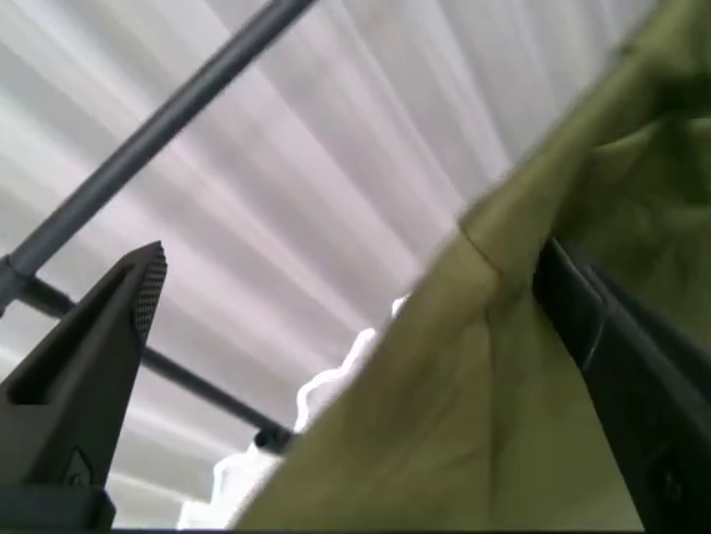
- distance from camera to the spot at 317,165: 45.5 inches
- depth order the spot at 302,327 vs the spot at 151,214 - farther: the spot at 302,327
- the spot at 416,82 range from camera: 45.8 inches
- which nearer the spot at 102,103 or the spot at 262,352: the spot at 102,103
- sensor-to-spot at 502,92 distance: 51.0 inches
